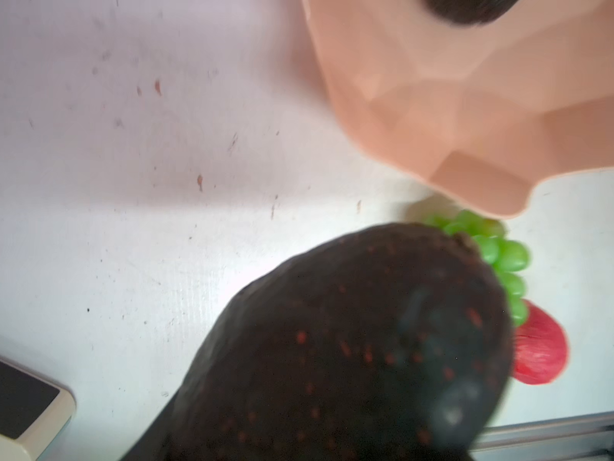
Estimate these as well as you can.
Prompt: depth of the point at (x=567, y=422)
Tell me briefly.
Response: Maybe 29.8cm.

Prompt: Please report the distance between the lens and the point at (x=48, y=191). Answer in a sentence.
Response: That's 16.4cm.

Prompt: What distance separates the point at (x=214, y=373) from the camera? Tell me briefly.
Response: Depth: 5.7cm.

